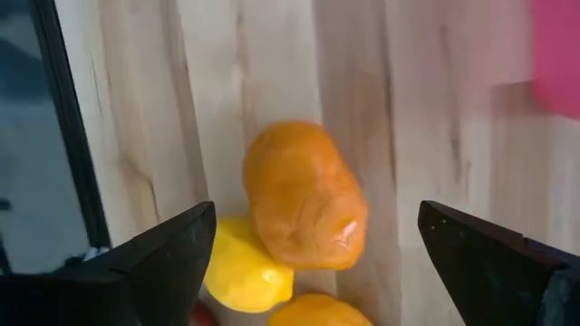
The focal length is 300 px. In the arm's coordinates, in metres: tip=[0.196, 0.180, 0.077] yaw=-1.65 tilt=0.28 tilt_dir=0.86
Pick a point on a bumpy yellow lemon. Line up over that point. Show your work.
Bumpy yellow lemon: at (248, 281)
Going straight down, the gripper lands at: (335, 185)
Offset right in the image ≈ -0.047 m
Offset up in the image ≈ -0.060 m
Image right, in the arm's axes = (cos(yaw), sin(yaw)) = (cos(-1.65), sin(-1.65)) = (-0.079, -0.997)
Image up, in the arm's axes = (-sin(yaw), cos(yaw)) = (0.997, -0.079)
Move = offset right * image right + offset up * image up = -0.047 * (-0.079, -0.997) + (-0.060) * (0.997, -0.079) = (-0.056, 0.052) m
Target = tip + move = (0.196, 0.180) + (-0.056, 0.052) = (0.140, 0.232) m
Distance to move = sqrt((-0.056)^2 + 0.052^2) = 0.076 m
Lined up before the move (within 0.02 m)? 0.076 >= 0.02, so no
